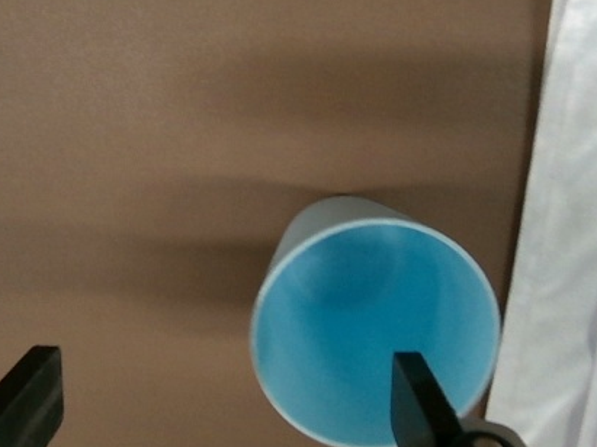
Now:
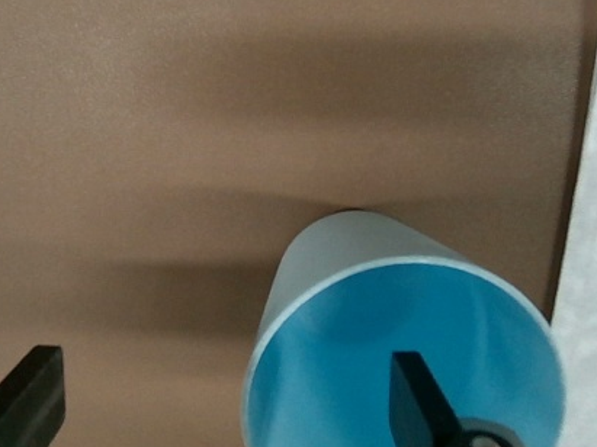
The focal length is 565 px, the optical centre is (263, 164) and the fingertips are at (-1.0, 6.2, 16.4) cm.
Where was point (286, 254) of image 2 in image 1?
[286, 233]
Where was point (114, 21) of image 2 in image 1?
[146, 38]
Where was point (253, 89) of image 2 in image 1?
[262, 95]
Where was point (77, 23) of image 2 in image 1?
[116, 40]
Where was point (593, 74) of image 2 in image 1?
[541, 84]
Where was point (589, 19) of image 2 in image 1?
[537, 38]
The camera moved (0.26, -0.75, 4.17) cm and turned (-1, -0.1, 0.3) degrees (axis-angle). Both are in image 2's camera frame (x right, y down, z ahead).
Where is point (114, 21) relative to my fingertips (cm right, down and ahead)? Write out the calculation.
Same point in image 1: (146, 38)
Lens distortion: small
Without the rotation = (146, 38) rotated by (1, 0.1, -0.3) degrees = (146, 28)
Disparity in x = 146 - 114 = 32 px
Pixels from centre = 146 - 263 = -117 px
Depth = (focal length * move right - pixels from centre * move ahead) / disparity = (565 * 0.26 - (-117) * 4.17) / 32 = (146.9 - (-487.89)) / 32 = 634.79 / 32 = 19.8 cm
Right of the camera = (x - centre x) * depth / focal length = (114 - 263) * 19.8 / 565 = -5.2 cm
Down from the camera = (y - centre y) * depth / focal length = (21 - 164) * 19.8 / 565 = -5.0 cm
Offset = (right, down, depth) - fingertips = (-5.2, -5.0, 19.8) - (-1.0, 6.2, 16.4) = (-4.2, -11.2, 3.4) cm
If I closed now, would that point be between the fingertips? no
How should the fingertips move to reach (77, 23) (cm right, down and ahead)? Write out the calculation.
Same point in image 1: (116, 40)
Lens distortion: small
Without the rotation = (116, 40) rotated by (1, 0.1, -0.3) degrees = (116, 30)
Disparity in x = 116 - 77 = 39 px
Pixels from centre = 116 - 263 = -147 px
Depth = (focal length * move right - pixels from centre * move ahead) / disparity = (565 * 0.26 - (-147) * 4.17) / 39 = (146.9 - (-612.99)) / 39 = 759.89 / 39 = 19.5 cm
Right of the camera = (x - centre x) * depth / focal length = (77 - 263) * 19.5 / 565 = -6.4 cm
Down from the camera = (y - centre y) * depth / focal length = (23 - 164) * 19.5 / 565 = -4.9 cm
Offset = (right, down, depth) - fingertips = (-6.4, -4.9, 19.5) - (-1.0, 6.2, 16.4) = (-5.4, -11.1, 3.1) cm
If I closed now, would that point be between the fingertips? no
